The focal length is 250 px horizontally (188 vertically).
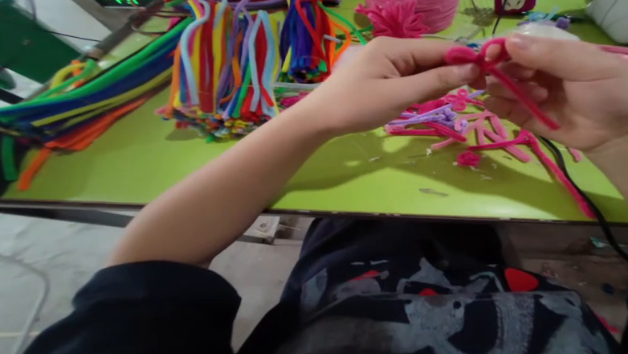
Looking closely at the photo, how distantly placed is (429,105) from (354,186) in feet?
0.546

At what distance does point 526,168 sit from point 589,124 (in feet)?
0.359

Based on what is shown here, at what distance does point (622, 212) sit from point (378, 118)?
0.830 feet

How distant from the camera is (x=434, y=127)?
10.41 inches

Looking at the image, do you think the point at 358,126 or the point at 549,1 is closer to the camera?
the point at 358,126

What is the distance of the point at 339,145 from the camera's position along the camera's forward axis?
29.7 cm

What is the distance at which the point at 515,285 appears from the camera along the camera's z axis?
0.687ft

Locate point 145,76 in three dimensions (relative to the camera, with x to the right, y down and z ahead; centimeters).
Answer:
(-21.0, -17.6, 40.8)

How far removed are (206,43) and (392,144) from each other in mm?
305

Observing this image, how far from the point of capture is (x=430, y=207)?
0.735 feet

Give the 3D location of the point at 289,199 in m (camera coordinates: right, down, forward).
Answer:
(-0.021, 0.030, 0.274)

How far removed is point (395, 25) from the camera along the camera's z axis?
0.336 meters

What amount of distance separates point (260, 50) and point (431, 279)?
445mm

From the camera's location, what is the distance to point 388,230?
364mm

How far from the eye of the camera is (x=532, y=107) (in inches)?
5.16

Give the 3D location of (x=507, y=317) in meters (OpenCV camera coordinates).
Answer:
(0.138, 0.137, 0.157)

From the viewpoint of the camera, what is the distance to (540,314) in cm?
15.0

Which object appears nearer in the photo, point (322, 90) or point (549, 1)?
point (322, 90)

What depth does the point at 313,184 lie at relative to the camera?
0.276 meters

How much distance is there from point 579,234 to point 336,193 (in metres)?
1.139
